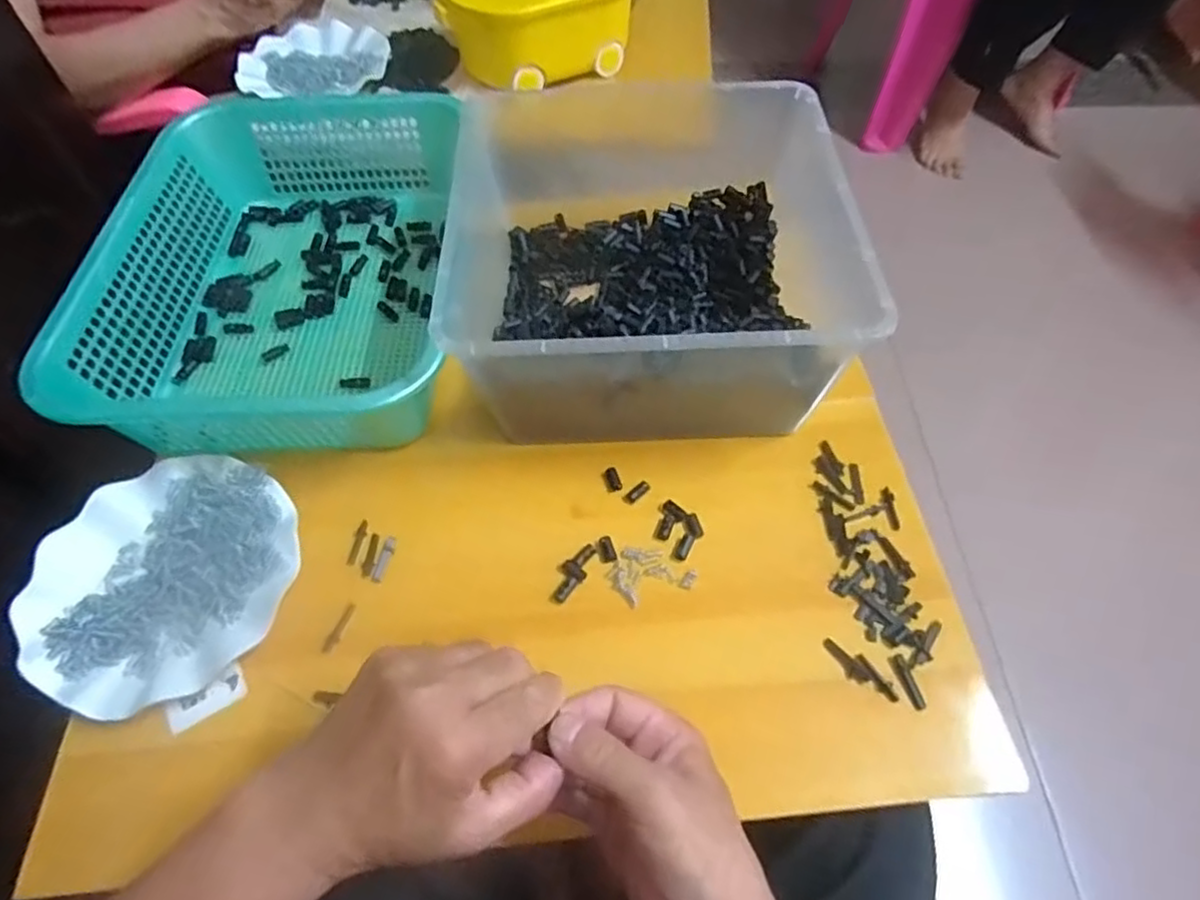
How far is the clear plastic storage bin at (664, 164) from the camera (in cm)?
56.2
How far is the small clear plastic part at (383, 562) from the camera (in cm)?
49.7
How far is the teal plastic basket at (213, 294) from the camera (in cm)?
60.3
